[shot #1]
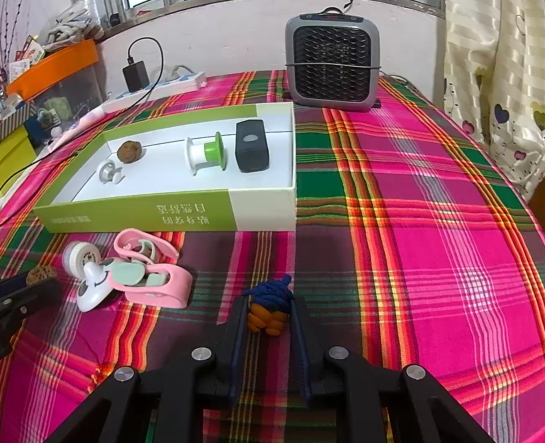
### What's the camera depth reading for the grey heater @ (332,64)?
0.255 metres

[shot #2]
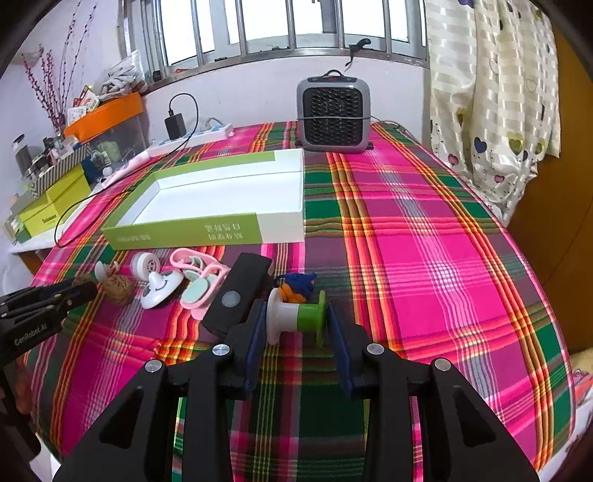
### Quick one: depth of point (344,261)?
0.186 metres

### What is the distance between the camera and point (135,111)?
0.478 metres

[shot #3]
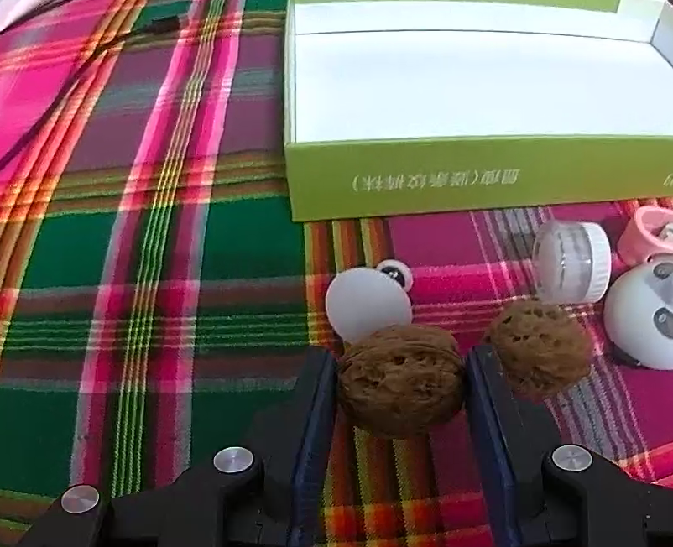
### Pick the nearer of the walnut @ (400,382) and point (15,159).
The walnut @ (400,382)

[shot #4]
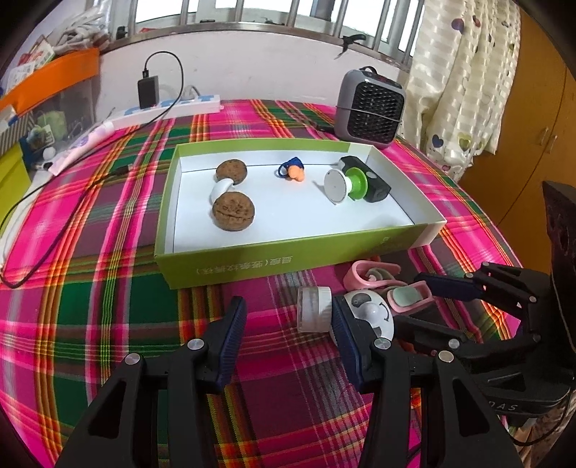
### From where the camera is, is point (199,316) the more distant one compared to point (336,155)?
No

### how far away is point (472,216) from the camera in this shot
0.271 metres

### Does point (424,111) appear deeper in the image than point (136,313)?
Yes

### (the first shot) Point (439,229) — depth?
0.157 metres

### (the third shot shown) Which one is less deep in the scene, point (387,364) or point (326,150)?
Point (387,364)

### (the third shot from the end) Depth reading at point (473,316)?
0.131 metres

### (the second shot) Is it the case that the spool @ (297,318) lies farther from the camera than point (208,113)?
No

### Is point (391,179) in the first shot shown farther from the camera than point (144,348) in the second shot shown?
Yes

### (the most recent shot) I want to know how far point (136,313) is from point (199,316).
0.044 metres

